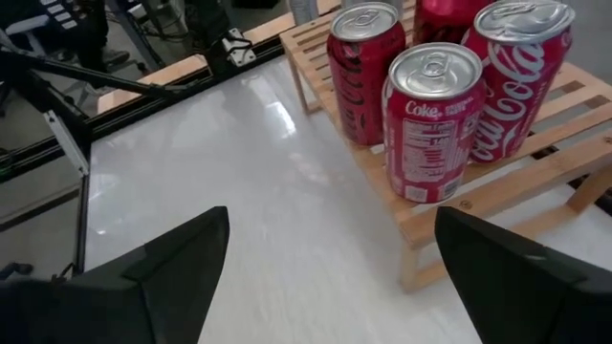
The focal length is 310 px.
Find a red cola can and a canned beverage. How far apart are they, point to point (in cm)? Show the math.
Red cola can: at (434, 87), depth ≈ 18.7 cm
Canned beverage: at (519, 34), depth ≈ 19.2 cm
Difference across the image ≈ 6.5 cm
Depth difference = 19.2 - 18.7 = 0.5 cm
Distance = sqrt(difference across the image^2 + depth difference^2) = sqrt(6.5^2 + 0.5^2) = 6.5 cm
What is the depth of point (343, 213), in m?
0.482
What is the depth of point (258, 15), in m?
2.176
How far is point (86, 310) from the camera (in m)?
0.045
